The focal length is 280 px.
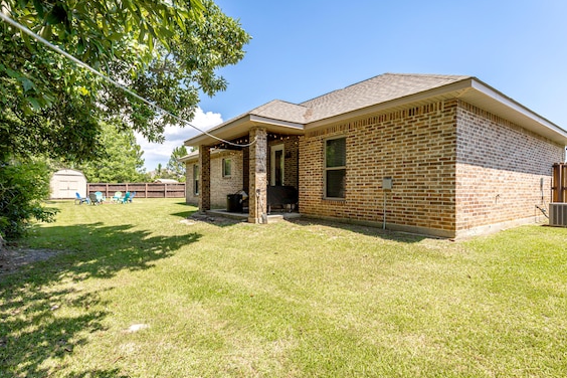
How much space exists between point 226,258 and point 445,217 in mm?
4731

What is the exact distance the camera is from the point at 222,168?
15.6m

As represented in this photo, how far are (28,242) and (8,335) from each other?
5452 mm

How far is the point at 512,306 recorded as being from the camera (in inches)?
117

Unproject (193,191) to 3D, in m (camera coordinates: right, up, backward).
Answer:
(-6.24, -0.17, -19.34)

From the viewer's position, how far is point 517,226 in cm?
773

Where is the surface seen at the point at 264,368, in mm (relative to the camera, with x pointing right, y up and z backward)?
(-139, -1365, -2096)

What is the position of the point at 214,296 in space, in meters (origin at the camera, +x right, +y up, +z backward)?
(-0.87, -1.36, -3.52)

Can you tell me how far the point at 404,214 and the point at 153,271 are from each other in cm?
559

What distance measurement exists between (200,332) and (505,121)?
9.06 m

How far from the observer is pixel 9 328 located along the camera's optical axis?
110 inches

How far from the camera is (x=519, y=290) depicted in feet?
11.1

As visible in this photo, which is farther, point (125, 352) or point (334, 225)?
point (334, 225)

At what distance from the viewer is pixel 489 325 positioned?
8.55 feet

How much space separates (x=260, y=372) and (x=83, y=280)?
11.8 ft

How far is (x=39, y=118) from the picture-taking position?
612cm

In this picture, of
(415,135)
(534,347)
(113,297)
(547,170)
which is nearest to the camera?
(534,347)

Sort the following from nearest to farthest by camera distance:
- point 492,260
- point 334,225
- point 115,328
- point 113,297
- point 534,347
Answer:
point 534,347 < point 115,328 < point 113,297 < point 492,260 < point 334,225

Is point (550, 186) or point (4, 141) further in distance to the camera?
point (550, 186)

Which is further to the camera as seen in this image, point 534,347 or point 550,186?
point 550,186

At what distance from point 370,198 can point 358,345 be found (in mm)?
5465

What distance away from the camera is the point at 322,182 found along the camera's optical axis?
8.82 meters

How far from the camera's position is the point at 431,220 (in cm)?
619
